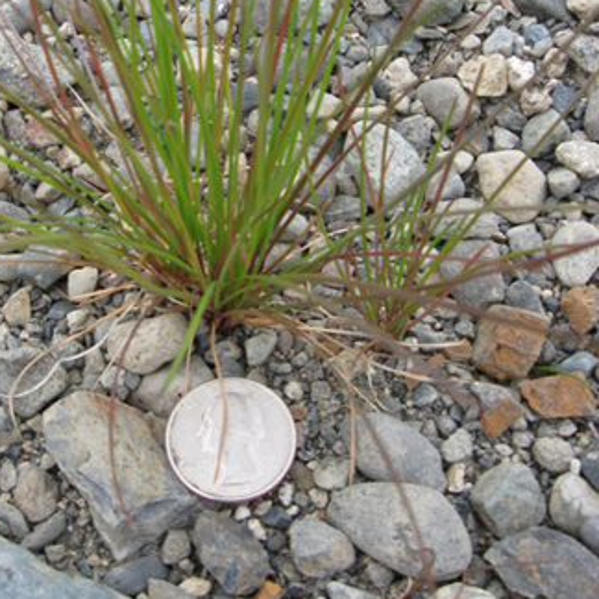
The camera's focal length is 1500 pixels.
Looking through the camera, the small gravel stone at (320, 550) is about 10.8 inches away.
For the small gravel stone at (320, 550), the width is 0.5 inches.
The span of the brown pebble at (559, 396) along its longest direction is 0.6 inches.
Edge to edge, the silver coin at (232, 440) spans 1.0 inches.
